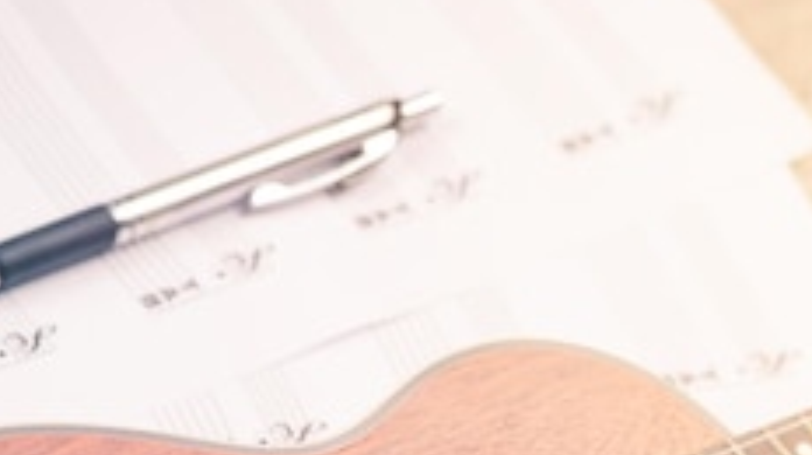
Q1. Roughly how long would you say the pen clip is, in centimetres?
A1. 4.1

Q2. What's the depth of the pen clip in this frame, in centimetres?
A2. 73.9

